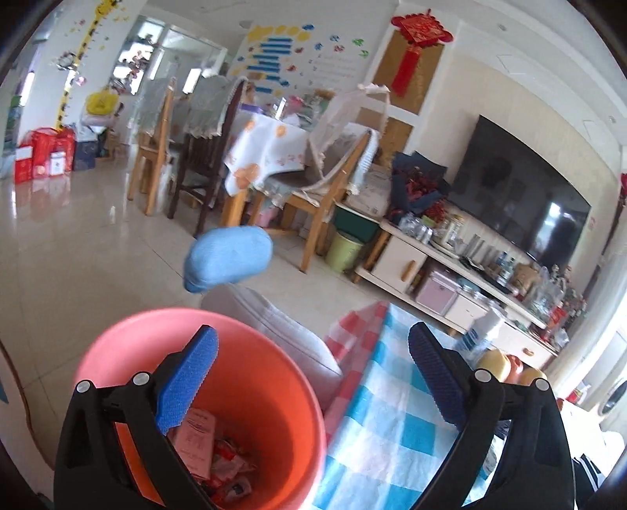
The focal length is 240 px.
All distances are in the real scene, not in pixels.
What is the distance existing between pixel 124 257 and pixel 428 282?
1665mm

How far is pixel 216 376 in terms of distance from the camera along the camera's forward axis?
23.6 centimetres

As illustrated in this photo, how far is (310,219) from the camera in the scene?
1.859 meters

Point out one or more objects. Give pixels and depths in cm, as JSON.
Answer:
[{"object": "pink trash bucket", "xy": [274, 396], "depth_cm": 21.5}]

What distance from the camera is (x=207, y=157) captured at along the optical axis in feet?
3.843

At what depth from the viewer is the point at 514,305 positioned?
1169mm

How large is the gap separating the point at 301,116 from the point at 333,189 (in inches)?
18.77

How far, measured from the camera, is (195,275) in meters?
0.410

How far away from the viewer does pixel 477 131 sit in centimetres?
119.1

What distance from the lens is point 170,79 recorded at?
0.899 metres

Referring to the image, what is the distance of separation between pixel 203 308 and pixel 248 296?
94mm

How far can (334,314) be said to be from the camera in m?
1.212

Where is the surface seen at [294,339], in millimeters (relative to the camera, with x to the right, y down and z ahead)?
(-28, 106, 311)

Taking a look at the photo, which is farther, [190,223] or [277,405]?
[190,223]

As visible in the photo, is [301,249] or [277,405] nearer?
[277,405]

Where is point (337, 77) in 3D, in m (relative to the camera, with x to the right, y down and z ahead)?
(0.179, -1.450, 1.517)

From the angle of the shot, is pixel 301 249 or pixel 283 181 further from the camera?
pixel 301 249

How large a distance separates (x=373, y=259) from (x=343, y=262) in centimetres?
20.4
